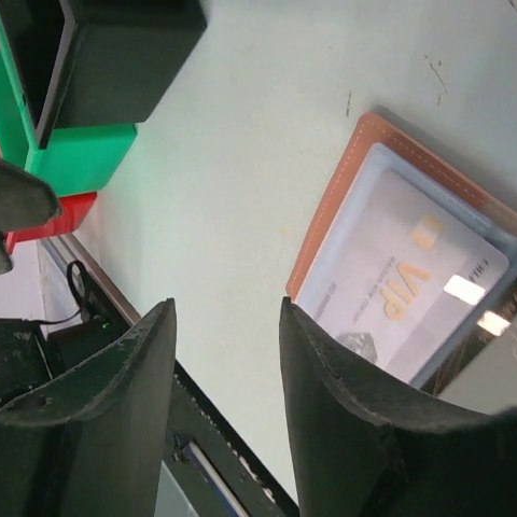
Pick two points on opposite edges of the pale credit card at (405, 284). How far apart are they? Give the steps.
Actual size: about 6.2 cm
Edge pixels: (332, 225), (456, 326)
Size in pixels = sqrt((456 - 332)^2 + (326 - 225)^2) = 160 px
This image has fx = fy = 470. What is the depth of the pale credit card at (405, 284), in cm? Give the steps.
Depth = focal length * actual size / size in pixels = 470 * 6.2 / 160 = 18.2 cm
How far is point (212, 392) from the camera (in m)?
0.350
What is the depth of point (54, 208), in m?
0.163
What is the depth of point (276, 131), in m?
0.229
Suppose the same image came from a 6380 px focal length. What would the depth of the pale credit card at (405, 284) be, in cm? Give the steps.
Depth = focal length * actual size / size in pixels = 6380 * 6.2 / 160 = 247.2 cm
